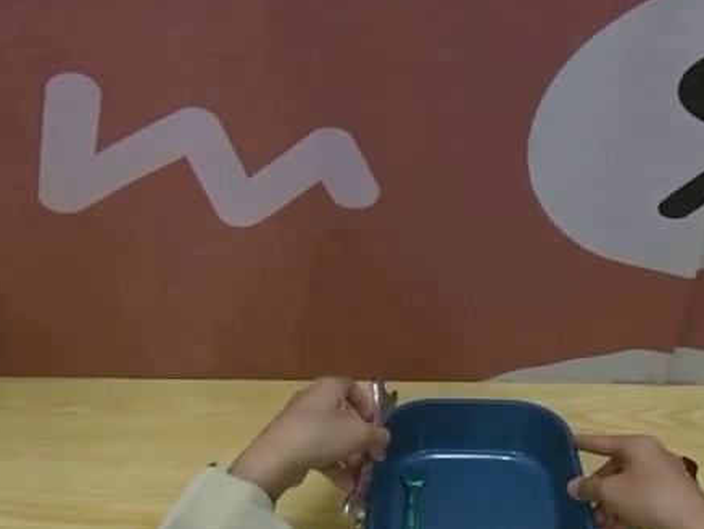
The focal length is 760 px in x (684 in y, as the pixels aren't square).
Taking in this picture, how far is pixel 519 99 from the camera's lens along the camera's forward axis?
0.609 meters

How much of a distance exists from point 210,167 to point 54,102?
132 millimetres

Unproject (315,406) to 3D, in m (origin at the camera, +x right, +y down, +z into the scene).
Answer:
(-0.025, 0.108, 0.515)

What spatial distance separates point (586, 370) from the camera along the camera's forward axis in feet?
2.512

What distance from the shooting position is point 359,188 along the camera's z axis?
0.660m

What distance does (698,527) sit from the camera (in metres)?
0.437

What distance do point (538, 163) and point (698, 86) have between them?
13.8 centimetres

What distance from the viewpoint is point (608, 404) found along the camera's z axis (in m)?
0.739

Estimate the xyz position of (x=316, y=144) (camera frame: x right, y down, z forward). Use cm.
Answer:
(-2.8, -10.7, 64.1)

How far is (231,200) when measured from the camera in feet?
2.225

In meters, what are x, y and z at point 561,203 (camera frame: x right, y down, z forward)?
(0.182, -0.058, 0.657)

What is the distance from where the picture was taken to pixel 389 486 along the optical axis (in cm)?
64.8

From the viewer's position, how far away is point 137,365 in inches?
32.57

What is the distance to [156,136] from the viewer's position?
0.655m
